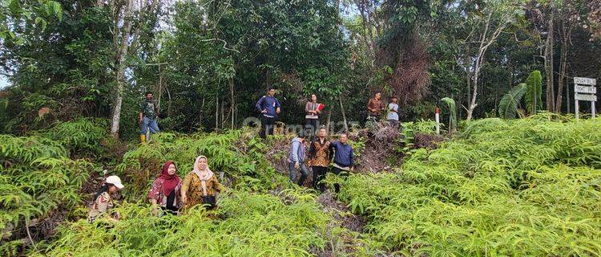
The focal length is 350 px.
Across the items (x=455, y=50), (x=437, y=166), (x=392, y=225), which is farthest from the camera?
(x=455, y=50)

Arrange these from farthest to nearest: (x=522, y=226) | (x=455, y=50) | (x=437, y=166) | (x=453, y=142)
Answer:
(x=455, y=50)
(x=453, y=142)
(x=437, y=166)
(x=522, y=226)

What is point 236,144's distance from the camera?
8656 mm

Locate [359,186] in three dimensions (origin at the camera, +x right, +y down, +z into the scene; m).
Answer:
(1.07, 1.06, 6.37)

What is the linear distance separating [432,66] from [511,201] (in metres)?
9.78

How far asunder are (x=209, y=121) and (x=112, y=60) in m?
4.52

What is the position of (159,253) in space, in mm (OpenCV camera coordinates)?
(-1609, 1417, 3984)

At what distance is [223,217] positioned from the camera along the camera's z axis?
17.5 ft

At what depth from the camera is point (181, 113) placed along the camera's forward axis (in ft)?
44.5

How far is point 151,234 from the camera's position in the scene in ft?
14.1

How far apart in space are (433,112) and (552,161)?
6812 millimetres

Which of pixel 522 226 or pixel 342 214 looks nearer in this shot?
pixel 522 226

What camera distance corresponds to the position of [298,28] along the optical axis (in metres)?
10.2

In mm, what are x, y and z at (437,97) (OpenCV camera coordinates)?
(5442, -1229, 13953)

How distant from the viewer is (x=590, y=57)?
646 inches

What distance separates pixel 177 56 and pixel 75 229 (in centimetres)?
846

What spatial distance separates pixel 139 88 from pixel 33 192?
5583 millimetres

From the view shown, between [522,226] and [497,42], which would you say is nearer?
[522,226]

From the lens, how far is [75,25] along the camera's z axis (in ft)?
29.4

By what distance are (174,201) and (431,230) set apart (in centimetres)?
376

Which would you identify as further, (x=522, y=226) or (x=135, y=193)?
(x=135, y=193)

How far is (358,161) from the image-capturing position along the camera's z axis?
8.77 metres

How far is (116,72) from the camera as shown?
9.26 metres
